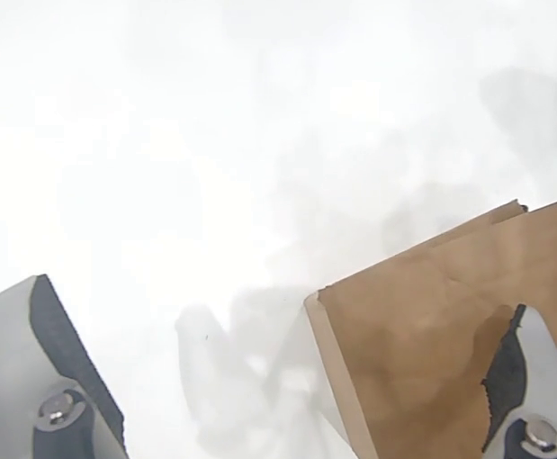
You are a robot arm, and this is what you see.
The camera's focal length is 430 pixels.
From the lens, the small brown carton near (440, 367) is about 4.9 inches away.
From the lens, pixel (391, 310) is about 5.2 inches away.
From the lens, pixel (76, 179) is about 9.1 inches away.
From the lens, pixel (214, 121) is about 9.5 inches away.
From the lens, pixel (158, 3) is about 10.0 inches away.
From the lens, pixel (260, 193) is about 9.1 inches away.
